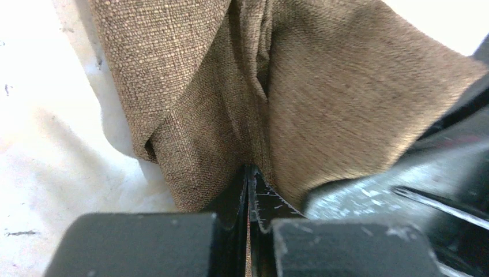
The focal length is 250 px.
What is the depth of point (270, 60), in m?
0.116
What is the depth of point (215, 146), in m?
0.115
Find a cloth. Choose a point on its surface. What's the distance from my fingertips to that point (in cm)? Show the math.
Where the fingertips would meet: at (248, 171), depth ~ 14.9 cm
Cloth: at (299, 86), depth ~ 10.7 cm
Ahead = object depth - fingertip depth = 10.7 - 14.9 = -4.2 cm
Right of the fingertips ~ 2.2 cm
Down from the fingertips ~ -4.1 cm
Total distance = sqrt(ahead**2 + right**2 + down**2) = sqrt((-4.2)**2 + 2.2**2 + (-4.1)**2) = 6.3 cm
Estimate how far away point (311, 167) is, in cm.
9.6
